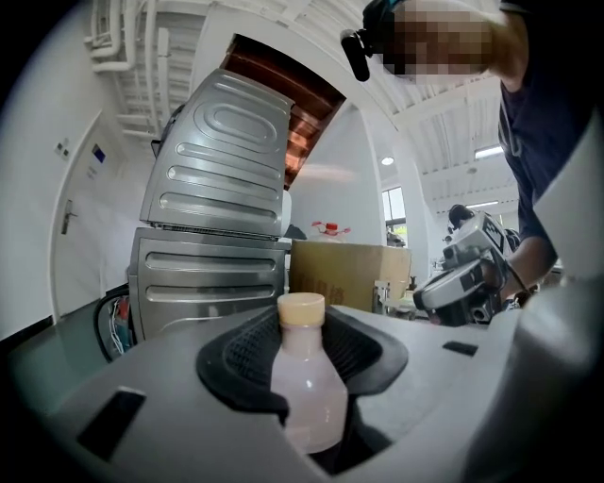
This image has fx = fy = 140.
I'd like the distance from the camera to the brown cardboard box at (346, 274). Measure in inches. Close to 21.6 inches.
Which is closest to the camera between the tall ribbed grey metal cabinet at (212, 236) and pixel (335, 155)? The tall ribbed grey metal cabinet at (212, 236), it seems.
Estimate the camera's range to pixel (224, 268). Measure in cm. I'd estimate 40.8 centimetres.
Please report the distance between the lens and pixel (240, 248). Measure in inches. It's 17.4 inches away.
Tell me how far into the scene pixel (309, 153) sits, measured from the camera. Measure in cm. Roughly 157.5 centimetres from the viewpoint.
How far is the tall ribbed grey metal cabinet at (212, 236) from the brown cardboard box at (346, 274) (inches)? Roughly 19.7 inches in a straight line.
